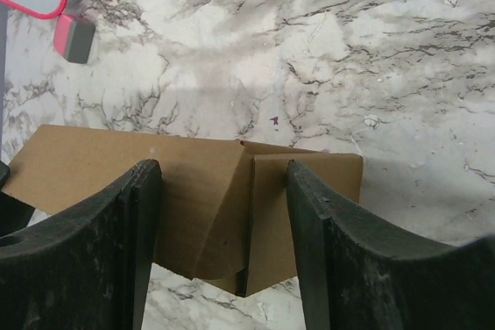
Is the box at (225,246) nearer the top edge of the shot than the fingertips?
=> no
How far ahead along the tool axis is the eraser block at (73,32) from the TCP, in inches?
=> approx. 9.2 in
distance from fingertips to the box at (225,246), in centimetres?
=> approx. 3.1 cm
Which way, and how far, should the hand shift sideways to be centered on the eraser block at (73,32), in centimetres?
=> left 16.0 cm
